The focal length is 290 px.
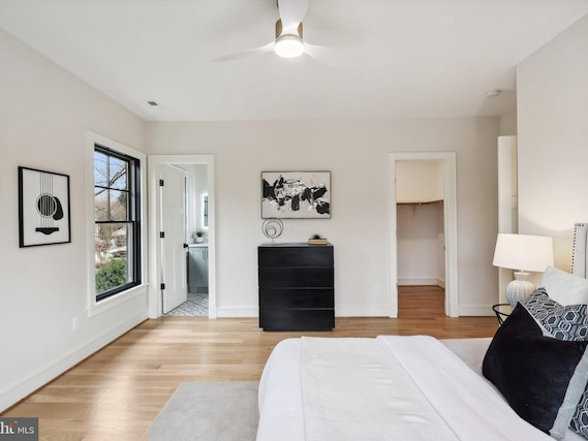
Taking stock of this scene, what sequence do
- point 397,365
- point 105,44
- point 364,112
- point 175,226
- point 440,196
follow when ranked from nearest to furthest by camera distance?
point 397,365 < point 105,44 < point 364,112 < point 175,226 < point 440,196

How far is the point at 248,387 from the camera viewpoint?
2237 millimetres

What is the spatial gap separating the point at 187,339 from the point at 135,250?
136cm

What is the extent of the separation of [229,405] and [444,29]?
10.0ft

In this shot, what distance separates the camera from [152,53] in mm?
2303

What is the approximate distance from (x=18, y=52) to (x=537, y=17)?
3.67 meters

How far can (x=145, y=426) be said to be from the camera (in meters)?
1.86

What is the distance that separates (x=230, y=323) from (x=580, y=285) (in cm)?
329

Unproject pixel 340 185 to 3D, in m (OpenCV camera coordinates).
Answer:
(0.62, -0.47, 3.82)

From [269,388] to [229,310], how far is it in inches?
106

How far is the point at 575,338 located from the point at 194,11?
2.63m

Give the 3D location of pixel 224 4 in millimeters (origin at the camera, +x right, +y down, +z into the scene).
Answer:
(-427, -1335, 1786)

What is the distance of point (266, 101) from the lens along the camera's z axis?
325 cm

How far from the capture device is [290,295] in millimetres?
3442

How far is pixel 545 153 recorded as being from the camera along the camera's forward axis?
7.24 ft

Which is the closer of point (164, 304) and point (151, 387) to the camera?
point (151, 387)

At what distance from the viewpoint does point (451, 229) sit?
3765 mm

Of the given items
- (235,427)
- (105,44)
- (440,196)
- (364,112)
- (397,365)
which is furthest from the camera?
(440,196)

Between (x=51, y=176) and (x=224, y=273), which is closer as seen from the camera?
(x=51, y=176)

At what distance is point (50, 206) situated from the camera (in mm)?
2405

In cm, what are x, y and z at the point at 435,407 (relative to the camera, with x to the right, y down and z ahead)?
(53, 70, 108)

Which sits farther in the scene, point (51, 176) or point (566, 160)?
point (51, 176)

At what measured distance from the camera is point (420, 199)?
5333 millimetres
